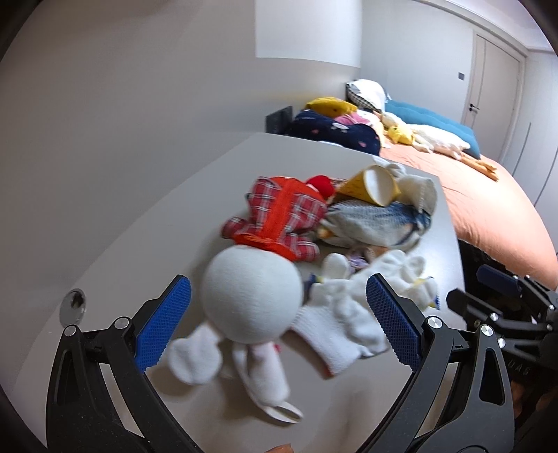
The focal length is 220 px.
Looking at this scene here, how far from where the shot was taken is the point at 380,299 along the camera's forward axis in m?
0.09

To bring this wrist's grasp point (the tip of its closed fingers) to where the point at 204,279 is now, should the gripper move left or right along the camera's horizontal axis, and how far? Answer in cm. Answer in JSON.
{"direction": "left", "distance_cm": 6.0}

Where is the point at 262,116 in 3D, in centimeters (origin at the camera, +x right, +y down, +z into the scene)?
(-5.2, -29.4, 54.6)

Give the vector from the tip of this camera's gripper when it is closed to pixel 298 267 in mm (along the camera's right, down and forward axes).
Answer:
(20, 17, 109)

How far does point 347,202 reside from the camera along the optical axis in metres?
0.25

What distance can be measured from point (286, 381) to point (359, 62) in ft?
9.37

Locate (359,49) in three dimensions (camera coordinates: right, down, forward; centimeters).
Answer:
(92.7, -204.5, 181.3)

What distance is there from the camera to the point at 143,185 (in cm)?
28.9

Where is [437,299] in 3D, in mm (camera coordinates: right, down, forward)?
(170, 84, 177)

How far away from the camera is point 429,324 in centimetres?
6.1

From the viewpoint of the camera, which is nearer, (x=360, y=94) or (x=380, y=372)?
(x=380, y=372)

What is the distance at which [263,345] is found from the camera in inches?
5.85

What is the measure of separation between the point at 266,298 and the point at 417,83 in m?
3.10

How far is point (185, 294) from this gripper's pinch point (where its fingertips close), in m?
0.06

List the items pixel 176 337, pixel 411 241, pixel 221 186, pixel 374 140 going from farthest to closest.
pixel 374 140, pixel 221 186, pixel 411 241, pixel 176 337

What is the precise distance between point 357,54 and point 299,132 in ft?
6.57

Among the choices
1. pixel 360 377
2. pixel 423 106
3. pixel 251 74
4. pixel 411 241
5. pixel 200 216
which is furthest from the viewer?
pixel 423 106

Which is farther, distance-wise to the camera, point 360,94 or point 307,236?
point 360,94

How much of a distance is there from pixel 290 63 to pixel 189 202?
1.898ft

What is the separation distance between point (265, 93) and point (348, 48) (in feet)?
4.75

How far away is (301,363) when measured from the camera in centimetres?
16.1

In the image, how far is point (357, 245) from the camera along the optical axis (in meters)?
0.23

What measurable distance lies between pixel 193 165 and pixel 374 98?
5.738 ft

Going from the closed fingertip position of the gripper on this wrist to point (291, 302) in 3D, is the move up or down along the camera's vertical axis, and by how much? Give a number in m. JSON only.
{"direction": "down", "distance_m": 0.028}

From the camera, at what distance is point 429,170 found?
1.02m

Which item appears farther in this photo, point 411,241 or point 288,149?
point 288,149

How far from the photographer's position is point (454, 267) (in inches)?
8.90
